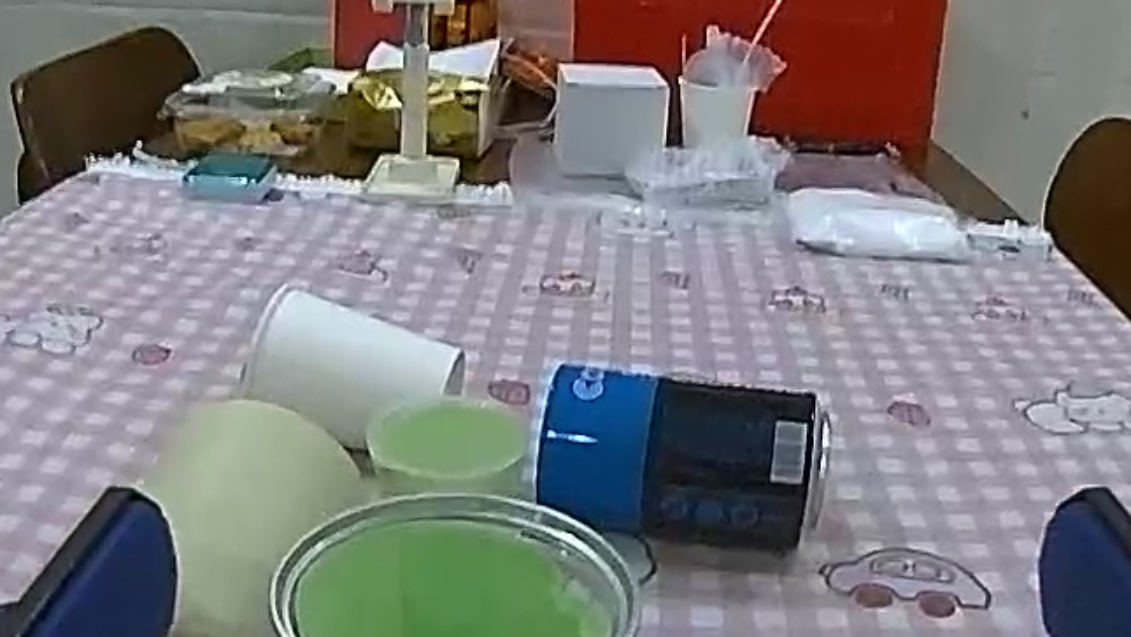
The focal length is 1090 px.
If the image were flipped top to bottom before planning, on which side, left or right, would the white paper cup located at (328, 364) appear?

left

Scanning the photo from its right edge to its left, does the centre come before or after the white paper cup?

before

